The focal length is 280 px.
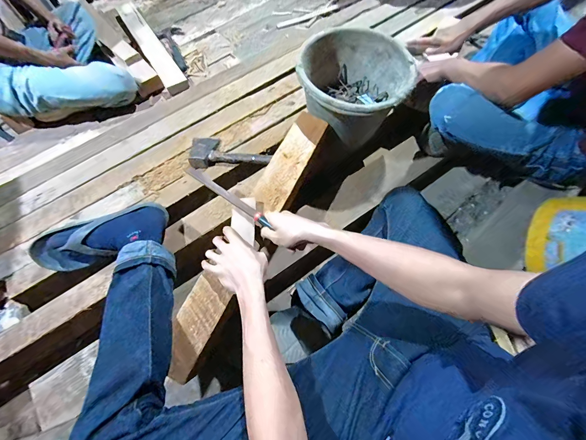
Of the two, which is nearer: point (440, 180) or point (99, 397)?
point (99, 397)

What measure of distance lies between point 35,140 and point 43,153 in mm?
122

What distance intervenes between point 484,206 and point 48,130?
5.371 ft

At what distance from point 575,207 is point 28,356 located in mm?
1287

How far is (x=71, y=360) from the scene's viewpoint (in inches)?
24.50

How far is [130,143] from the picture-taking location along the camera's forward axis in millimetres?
888

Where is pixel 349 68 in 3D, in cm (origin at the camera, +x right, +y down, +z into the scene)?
(16.7, -44.6, 82.8)

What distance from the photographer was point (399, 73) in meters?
0.75

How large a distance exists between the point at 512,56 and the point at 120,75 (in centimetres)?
132.8

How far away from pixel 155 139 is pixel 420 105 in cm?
85.1

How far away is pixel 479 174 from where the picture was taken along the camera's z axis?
913 millimetres

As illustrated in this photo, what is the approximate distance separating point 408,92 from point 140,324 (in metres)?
0.74

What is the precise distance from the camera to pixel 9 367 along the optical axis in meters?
0.64

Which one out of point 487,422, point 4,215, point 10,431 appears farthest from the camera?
point 4,215

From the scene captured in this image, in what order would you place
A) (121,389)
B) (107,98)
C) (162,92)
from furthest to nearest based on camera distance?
(162,92)
(107,98)
(121,389)

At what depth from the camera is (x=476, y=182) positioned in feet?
2.98

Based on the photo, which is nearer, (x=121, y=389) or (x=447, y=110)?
(x=121, y=389)

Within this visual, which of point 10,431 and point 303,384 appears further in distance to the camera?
point 10,431

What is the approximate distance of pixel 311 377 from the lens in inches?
18.19

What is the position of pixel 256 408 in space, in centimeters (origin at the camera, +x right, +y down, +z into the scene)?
(-4.8, 24.7, 36.7)

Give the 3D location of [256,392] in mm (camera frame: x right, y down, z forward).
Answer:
(-49, 234, 380)

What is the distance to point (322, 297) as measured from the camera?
0.65 m

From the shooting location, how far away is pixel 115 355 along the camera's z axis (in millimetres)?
452
